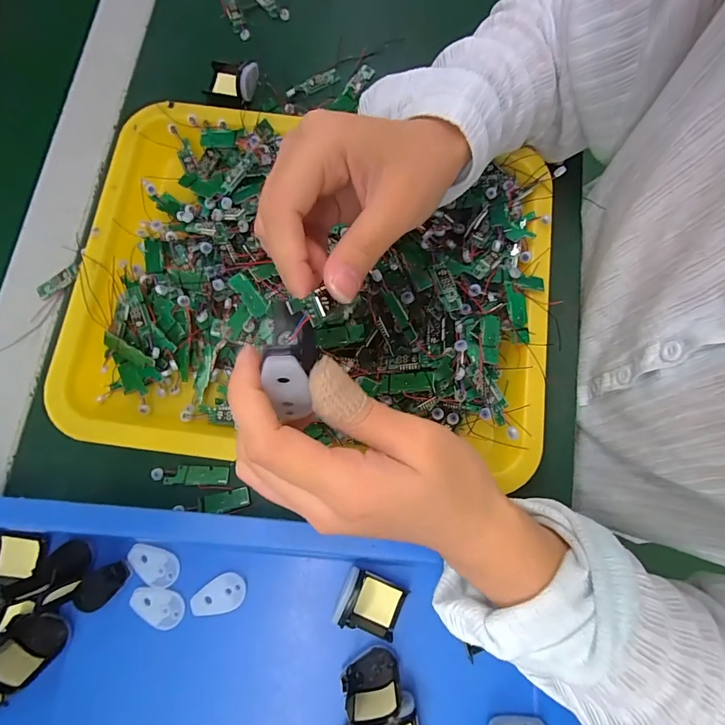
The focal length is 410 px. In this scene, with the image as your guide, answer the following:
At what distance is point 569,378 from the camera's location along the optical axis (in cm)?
30.4

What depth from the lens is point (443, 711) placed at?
0.255 metres

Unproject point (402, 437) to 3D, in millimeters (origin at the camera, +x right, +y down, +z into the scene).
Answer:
(15, 29, 156)

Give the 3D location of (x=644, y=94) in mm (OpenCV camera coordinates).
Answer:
(167, -159, 241)

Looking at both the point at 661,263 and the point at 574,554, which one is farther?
the point at 661,263

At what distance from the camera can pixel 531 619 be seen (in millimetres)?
176

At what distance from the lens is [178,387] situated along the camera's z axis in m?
0.297

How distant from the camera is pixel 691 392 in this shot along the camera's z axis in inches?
8.57

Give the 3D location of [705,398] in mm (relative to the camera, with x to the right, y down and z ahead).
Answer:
(177, 19, 211)

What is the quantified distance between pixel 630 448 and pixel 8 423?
462 millimetres

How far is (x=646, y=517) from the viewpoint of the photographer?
0.265m

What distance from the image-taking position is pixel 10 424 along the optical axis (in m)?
0.322

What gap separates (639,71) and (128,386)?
1.253ft

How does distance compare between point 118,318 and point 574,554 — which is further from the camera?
point 118,318

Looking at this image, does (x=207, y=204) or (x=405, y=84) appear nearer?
(x=405, y=84)

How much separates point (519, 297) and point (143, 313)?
0.862 ft

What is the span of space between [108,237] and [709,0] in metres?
0.373

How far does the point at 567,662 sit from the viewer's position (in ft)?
0.581

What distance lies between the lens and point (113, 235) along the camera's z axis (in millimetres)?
294

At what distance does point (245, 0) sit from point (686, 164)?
0.398 metres

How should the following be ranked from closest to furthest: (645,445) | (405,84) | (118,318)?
(405,84), (645,445), (118,318)

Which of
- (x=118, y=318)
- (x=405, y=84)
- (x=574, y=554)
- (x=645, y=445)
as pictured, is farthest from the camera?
(x=118, y=318)

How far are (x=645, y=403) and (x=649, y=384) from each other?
14mm
